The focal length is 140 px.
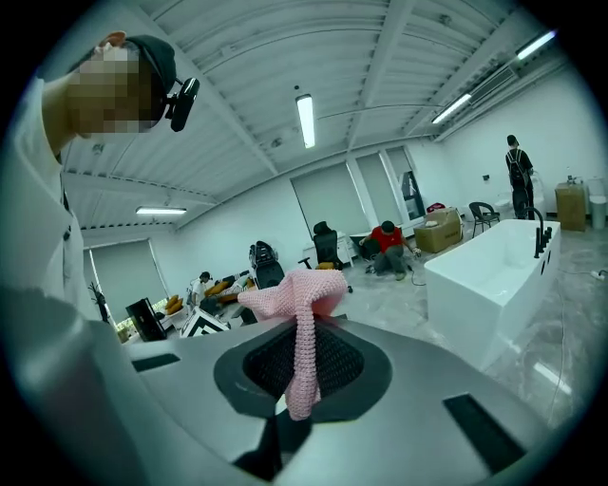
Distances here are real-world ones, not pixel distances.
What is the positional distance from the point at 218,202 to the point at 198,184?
0.926m

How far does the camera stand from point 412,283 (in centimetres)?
166.3

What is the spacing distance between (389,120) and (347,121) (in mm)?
1148

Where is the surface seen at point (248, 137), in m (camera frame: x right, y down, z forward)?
(-0.857, -1.530, 1.702)

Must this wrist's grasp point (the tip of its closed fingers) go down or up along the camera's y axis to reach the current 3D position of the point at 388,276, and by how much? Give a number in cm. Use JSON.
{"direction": "down", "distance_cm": 49.6}

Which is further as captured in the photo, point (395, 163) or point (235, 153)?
point (395, 163)

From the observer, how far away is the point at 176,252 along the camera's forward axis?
138.29 inches

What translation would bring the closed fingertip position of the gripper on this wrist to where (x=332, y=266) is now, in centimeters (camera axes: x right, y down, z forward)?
(35.4, 28.1, 191.6)

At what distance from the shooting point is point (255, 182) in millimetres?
3314

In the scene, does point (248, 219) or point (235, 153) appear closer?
point (235, 153)

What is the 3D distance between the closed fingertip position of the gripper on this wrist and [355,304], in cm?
196.2

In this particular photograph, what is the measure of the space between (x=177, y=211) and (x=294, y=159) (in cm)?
292.8

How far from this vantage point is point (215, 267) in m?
3.713

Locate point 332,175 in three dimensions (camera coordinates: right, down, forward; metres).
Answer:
(0.638, -1.799, 3.551)

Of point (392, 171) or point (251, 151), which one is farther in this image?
point (392, 171)

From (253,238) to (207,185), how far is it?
1705mm

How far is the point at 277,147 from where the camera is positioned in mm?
2539

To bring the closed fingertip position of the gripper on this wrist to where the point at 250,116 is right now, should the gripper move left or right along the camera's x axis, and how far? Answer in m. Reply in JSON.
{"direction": "left", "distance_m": 0.790}

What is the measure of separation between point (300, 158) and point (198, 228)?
3500mm

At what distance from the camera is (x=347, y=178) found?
3.545 m

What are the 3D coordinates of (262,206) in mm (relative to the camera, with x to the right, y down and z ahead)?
(-1172, -951, 3562)

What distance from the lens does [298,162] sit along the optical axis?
320.2 cm

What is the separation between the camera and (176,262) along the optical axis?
3483 millimetres

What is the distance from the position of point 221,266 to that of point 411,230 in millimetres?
5387

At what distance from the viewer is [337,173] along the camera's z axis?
3.540m
